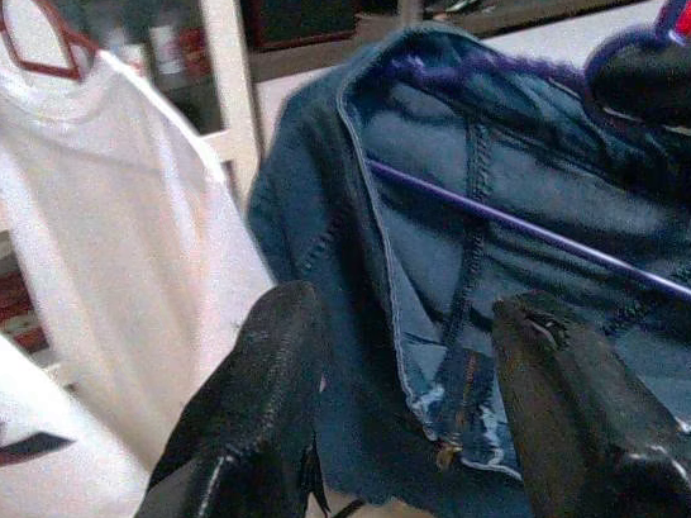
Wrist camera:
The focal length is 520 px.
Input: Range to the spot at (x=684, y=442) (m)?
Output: 0.058 m
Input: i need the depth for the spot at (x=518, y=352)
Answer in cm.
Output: 8.3 cm
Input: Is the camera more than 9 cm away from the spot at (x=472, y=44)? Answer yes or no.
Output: Yes
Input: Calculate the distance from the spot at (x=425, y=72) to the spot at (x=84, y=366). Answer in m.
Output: 0.499 m
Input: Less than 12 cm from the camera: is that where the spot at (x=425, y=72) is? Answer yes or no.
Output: No
